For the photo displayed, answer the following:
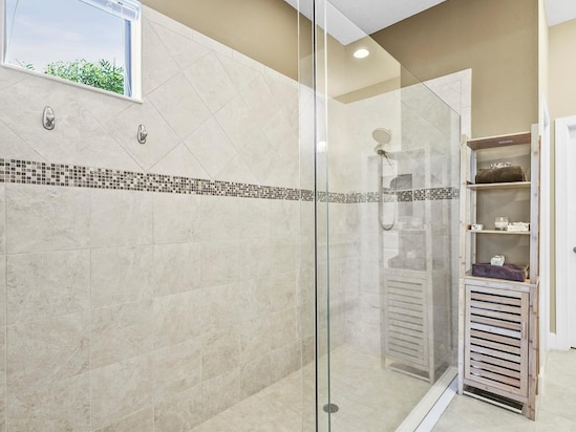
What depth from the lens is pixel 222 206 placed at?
1924 millimetres

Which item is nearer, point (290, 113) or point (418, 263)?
point (418, 263)

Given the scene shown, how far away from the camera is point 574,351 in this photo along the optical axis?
2.59m

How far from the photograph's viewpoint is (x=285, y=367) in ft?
7.54

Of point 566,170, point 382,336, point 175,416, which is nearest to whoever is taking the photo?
point 382,336

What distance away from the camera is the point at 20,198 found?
1257 mm

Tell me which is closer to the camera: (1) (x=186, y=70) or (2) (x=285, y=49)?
(1) (x=186, y=70)

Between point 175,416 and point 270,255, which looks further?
point 270,255

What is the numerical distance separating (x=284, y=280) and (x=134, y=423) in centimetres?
113

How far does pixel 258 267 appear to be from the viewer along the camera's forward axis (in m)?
2.13

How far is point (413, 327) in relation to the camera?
1660 millimetres

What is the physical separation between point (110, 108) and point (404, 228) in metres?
1.42

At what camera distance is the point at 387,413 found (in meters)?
1.48

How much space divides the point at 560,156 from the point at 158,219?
302 cm

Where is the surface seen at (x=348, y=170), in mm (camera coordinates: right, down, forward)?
(217, -162, 1194)

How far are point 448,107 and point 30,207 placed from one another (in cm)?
233

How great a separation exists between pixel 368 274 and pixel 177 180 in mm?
1032

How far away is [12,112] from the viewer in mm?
1242

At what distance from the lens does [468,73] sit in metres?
2.35

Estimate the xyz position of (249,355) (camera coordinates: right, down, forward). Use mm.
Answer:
(-235, 856, 2073)

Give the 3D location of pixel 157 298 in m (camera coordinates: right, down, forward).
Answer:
(-0.62, 0.39, 1.64)

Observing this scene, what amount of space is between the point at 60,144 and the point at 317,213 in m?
1.05

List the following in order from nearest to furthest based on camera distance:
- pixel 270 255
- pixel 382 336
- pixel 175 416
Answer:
1. pixel 382 336
2. pixel 175 416
3. pixel 270 255
